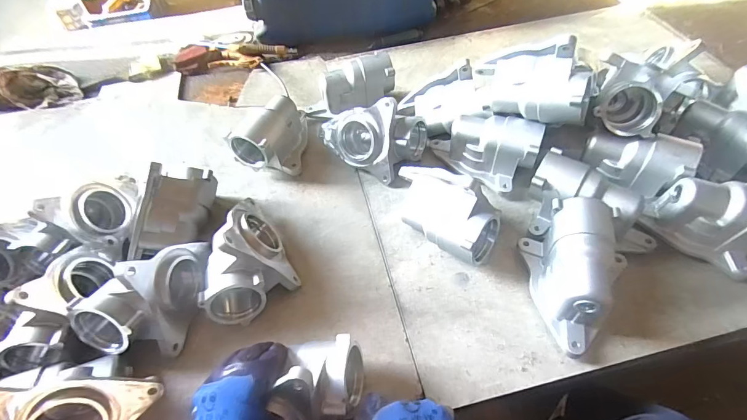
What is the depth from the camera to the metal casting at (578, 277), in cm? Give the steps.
Edge pixels: (553, 204), (590, 344)
True span across the view ≈ 18.2 cm
Apparent span = √((590 − 553)² + (344 − 204)²) = 145 px
Focal length ≈ 400 px
Depth = focal length × true span ÷ apparent span = 400 × 18.2 ÷ 145 = 50.2 cm
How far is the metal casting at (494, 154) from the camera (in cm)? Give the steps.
Edge pixels: (429, 145), (541, 145)
True span across the view ≈ 18.2 cm
Apparent span = 541 − 429 = 112 px
Depth = focal length × true span ÷ apparent span = 400 × 18.2 ÷ 112 = 65.0 cm
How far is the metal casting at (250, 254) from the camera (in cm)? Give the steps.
Edge pixels: (198, 305), (283, 245)
True span across the view ≈ 14.2 cm
Apparent span = √((283 − 198)² + (305 − 245)²) = 104 px
Depth = focal length × true span ÷ apparent span = 400 × 14.2 ÷ 104 = 54.6 cm
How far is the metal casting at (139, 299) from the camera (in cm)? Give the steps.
Edge pixels: (68, 312), (198, 312)
True span across the view ≈ 16.5 cm
Apparent span = 198 − 68 = 130 px
Depth = focal length × true span ÷ apparent span = 400 × 16.5 ÷ 130 = 50.8 cm
